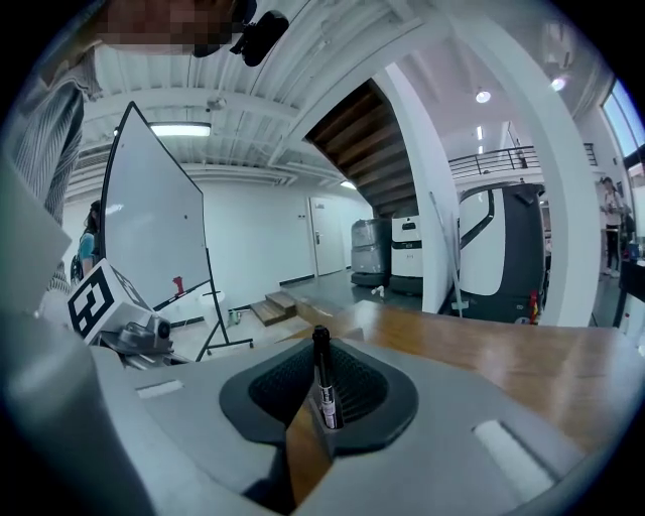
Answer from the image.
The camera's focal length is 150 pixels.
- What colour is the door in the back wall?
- White
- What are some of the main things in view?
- Whiteboard, marker, wooden surface, large machines, stairs, door
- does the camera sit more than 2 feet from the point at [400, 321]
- No
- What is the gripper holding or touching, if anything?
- A black marker or pen, between its jaws
